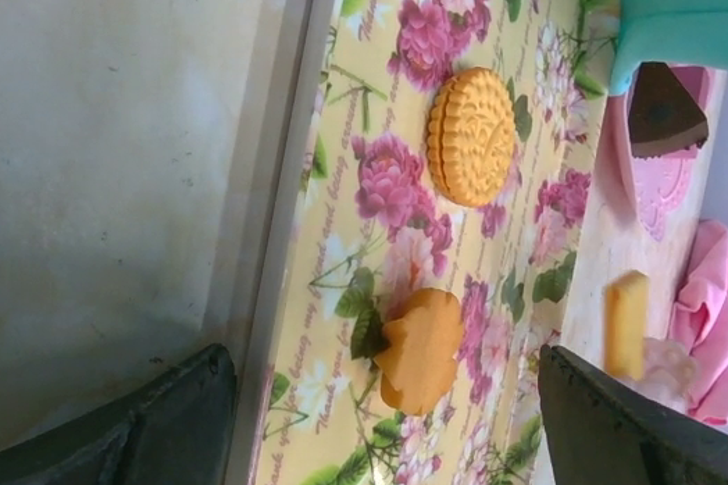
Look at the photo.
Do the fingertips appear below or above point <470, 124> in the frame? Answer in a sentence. The fingertips appear below point <470, 124> in the frame.
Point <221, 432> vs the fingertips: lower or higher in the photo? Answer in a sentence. Point <221, 432> is lower in the photo.
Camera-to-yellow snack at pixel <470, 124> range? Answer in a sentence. The depth of the yellow snack at pixel <470, 124> is 8.0 inches.
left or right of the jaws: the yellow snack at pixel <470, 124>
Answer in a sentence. The yellow snack at pixel <470, 124> is positioned to the gripper's right.
